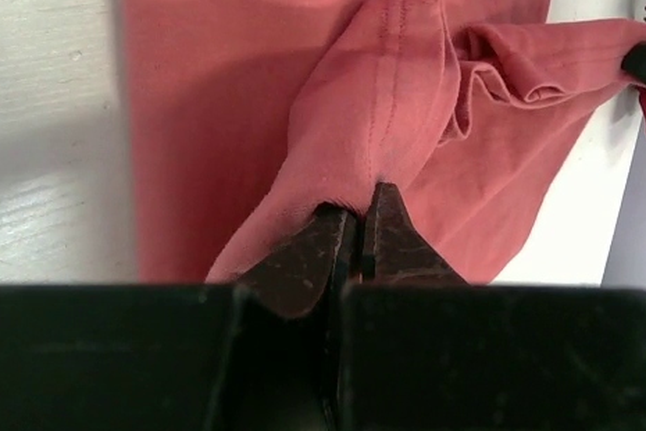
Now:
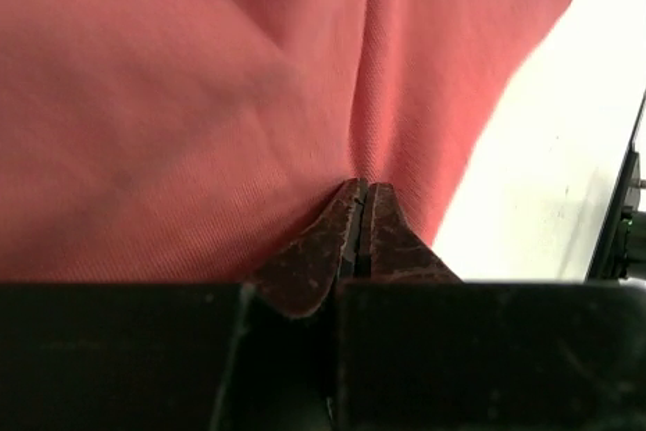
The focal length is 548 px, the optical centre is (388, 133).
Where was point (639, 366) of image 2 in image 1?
on the gripper
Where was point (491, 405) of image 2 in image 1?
on the gripper
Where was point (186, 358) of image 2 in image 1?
on the gripper
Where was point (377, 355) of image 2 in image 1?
on the gripper
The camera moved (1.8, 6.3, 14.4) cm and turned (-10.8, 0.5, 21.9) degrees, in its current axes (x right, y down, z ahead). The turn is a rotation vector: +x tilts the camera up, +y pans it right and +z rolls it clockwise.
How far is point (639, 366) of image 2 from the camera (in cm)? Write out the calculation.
In image 1: it moves with the camera, so can't triangulate
Depth by eye ≈ 3.1 cm
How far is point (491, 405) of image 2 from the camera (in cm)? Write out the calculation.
In image 1: it moves with the camera, so can't triangulate
Depth by eye ≈ 3.0 cm
